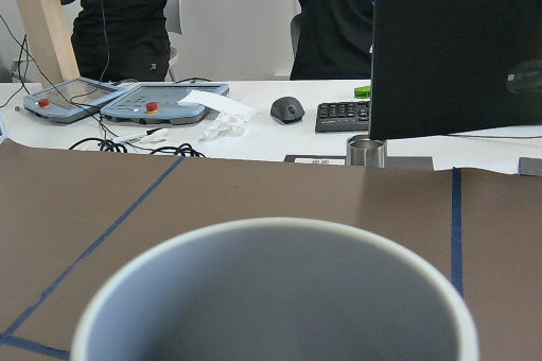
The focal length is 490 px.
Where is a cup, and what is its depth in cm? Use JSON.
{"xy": [265, 323], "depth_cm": 14.6}
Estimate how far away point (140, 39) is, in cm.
177.1
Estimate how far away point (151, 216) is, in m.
0.65
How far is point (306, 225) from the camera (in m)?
0.14
